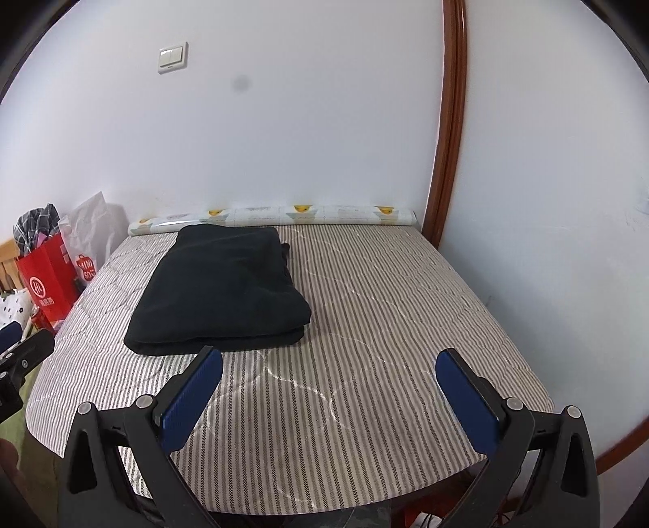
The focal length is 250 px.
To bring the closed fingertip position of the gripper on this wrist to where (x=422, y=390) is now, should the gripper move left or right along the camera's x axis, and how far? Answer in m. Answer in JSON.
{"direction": "right", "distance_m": 0.124}

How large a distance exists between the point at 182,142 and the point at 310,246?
0.468 m

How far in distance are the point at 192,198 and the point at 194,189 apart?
0.087 feet

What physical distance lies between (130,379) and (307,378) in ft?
0.875

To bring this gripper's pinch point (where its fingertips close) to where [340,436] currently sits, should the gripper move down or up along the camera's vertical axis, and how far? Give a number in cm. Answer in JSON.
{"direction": "down", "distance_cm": 14.8}

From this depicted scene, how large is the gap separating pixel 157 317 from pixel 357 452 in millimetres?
311

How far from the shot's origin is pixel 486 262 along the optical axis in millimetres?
594

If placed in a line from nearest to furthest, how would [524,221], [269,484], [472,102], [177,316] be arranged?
[269,484] → [177,316] → [524,221] → [472,102]

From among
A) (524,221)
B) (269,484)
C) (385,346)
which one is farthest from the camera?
(524,221)

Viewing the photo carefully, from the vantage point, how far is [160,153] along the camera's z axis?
0.534 m

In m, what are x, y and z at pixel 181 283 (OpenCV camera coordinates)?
(-0.229, 0.015, 0.342)

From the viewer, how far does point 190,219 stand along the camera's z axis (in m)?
0.623

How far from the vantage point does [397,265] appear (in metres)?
0.563

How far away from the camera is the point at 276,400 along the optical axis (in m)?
0.279

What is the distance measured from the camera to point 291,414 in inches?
10.45

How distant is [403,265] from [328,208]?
28.0 centimetres

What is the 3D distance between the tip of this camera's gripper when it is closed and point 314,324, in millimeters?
270

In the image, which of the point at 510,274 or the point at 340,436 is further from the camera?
the point at 510,274

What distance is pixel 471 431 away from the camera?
2.68 inches

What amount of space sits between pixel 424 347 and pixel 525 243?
365mm

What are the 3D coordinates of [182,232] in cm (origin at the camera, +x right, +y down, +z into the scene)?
(-35.1, -9.9, 52.4)

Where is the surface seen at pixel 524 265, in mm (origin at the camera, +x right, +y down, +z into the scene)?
(451, -21, 460)

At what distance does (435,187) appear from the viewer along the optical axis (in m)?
0.731

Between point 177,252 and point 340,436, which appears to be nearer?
point 340,436

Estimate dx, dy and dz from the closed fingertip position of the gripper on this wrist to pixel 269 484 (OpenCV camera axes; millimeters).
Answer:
(-64, 182, 60)

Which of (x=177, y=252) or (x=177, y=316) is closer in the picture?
(x=177, y=316)

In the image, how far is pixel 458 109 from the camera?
57.7 centimetres
